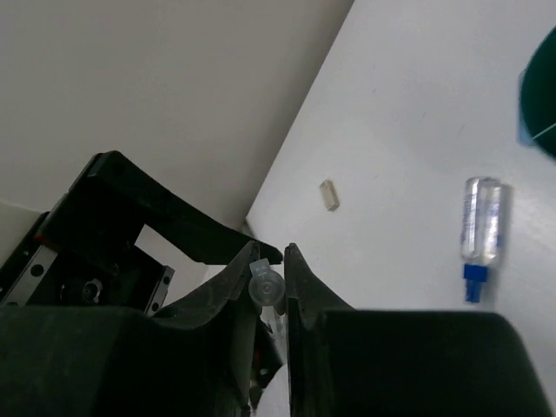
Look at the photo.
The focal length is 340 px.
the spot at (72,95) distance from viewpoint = 60.1 cm
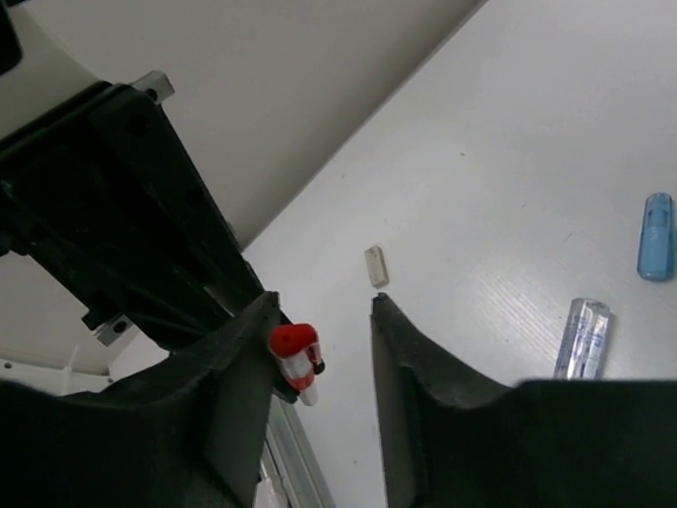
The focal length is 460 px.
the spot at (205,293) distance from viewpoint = 17.2 cm
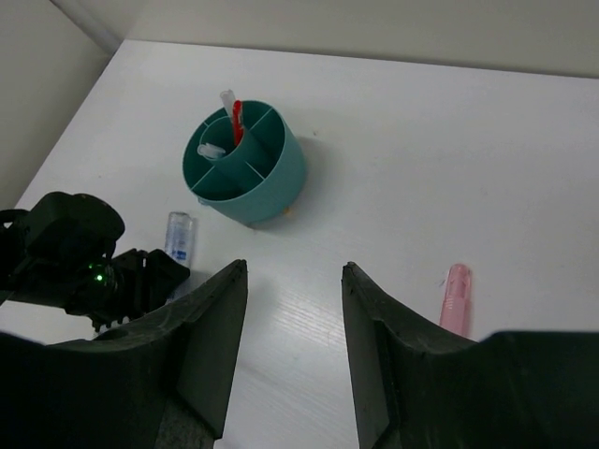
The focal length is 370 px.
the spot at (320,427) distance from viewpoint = 39.4 cm
